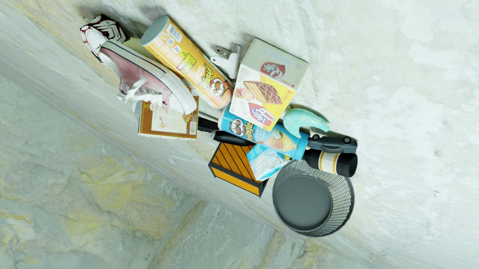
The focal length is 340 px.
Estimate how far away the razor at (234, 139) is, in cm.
95.5
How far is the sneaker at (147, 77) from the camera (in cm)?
71.7
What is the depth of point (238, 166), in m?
1.039
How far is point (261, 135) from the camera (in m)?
0.839
